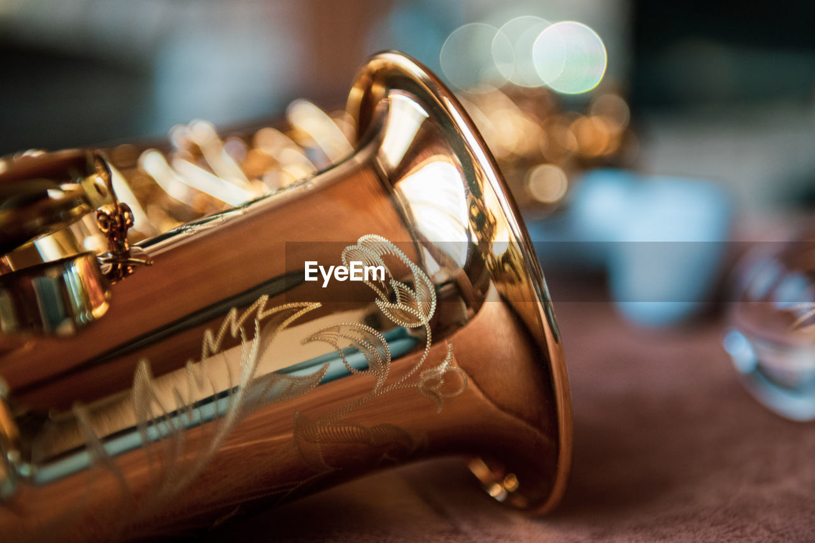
Question: Let me know the depth of the flared bell rim seen at (x=463, y=125). Measure in inches.
Answer: 9.1

Question: I want to know how far point (x=536, y=380) is from the camera. Measure in inches.
Answer: 9.0

Question: Taking depth into account, what's the distance between point (x=16, y=465) and the flared bell rim seen at (x=463, y=125)? Measure in inches.
Answer: 5.2

Question: which is deeper point (x=16, y=465) or point (x=784, y=348)
Answer: point (x=784, y=348)

Question: How far is point (x=28, y=447) from me, looking through this camera? Measure in inches.
Answer: 8.2

Question: Using depth, how far is point (x=536, y=380) from point (x=28, y=447)? Measure in inches.
Answer: 4.7

